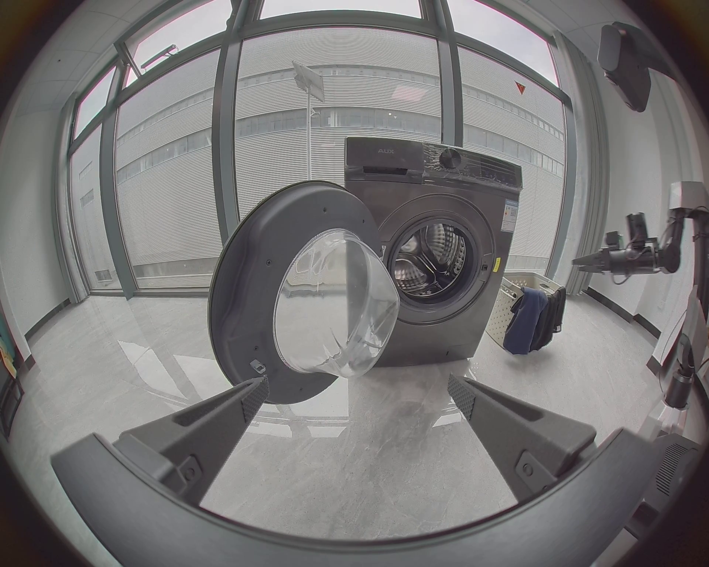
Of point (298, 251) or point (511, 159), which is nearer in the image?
point (298, 251)

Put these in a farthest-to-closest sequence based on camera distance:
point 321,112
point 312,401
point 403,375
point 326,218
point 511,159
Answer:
point 511,159
point 321,112
point 403,375
point 312,401
point 326,218

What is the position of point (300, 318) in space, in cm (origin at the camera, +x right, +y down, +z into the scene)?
(-8.6, 5.7, 30.2)

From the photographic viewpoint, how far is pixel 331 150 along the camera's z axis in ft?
3.452

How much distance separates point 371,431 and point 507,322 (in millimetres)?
802

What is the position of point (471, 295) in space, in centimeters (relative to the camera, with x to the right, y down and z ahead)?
(43.2, 4.4, 64.1)

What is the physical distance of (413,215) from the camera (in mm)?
523

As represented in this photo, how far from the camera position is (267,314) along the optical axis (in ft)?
0.834

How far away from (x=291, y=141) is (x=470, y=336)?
1.464 metres

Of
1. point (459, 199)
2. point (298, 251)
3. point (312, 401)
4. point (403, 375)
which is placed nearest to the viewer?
point (298, 251)

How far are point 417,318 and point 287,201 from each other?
0.588m

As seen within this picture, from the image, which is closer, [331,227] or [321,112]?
[331,227]

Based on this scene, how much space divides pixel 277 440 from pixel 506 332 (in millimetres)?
1031

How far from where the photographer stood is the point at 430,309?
65.7 centimetres

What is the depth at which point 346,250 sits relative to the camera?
1.162ft

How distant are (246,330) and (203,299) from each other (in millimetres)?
1527

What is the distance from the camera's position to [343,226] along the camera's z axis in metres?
0.351

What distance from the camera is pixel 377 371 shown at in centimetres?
77.0

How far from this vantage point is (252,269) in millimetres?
222

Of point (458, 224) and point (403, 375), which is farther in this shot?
point (403, 375)

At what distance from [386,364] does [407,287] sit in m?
0.347

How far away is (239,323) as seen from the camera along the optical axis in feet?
0.730

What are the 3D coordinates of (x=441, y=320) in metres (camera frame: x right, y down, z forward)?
(0.328, 0.140, 0.680)
